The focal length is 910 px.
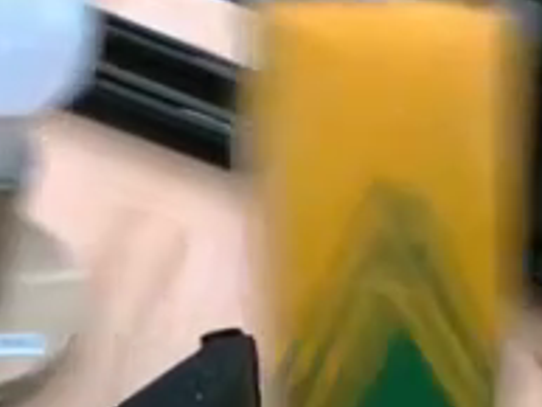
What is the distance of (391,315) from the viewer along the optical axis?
99 mm

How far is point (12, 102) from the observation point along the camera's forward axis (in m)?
0.263

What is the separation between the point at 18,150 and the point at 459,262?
21.3cm

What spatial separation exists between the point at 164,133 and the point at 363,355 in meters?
0.373

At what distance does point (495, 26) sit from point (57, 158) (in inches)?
14.14

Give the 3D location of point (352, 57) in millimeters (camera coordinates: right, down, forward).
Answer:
(9, -15, 94)

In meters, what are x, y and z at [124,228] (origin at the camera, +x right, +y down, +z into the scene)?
(-0.064, 0.011, 0.412)

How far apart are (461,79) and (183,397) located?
1.69 inches

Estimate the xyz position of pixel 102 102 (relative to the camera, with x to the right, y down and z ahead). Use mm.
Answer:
(-82, -50, 461)

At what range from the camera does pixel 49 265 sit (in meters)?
0.354

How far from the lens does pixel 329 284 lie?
0.326 ft

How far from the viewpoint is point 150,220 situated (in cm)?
42.2

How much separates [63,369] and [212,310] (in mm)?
73

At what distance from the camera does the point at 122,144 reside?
458 millimetres

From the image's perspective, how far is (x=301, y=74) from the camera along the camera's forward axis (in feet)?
0.312

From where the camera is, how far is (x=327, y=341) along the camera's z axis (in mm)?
101

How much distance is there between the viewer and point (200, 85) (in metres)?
0.493

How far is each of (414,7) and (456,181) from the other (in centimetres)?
1.9
